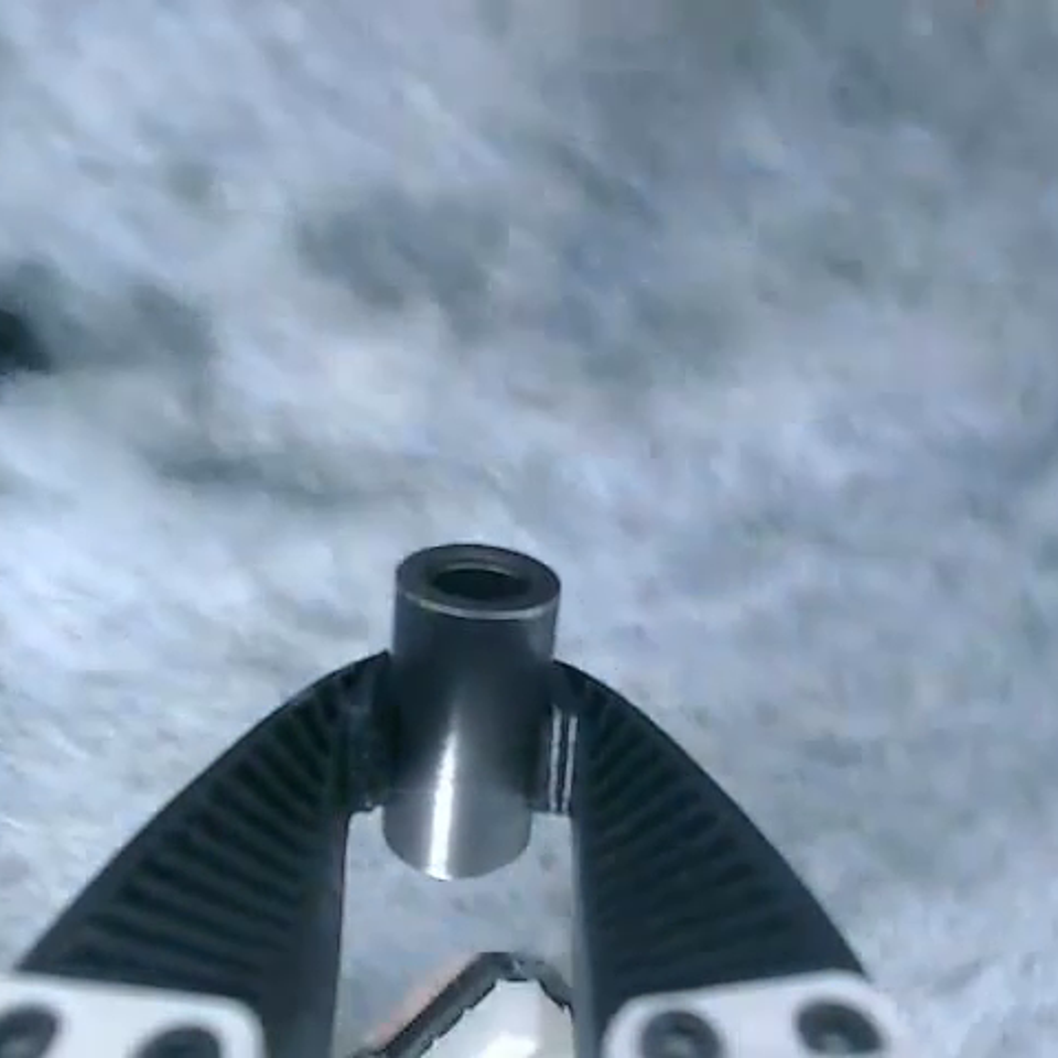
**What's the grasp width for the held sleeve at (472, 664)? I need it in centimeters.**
That'd be about 2.1 cm.

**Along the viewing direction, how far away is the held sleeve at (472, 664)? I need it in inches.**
Maybe 4.2 in.

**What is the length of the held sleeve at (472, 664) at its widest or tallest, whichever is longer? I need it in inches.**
Around 1.5 in, longest side.

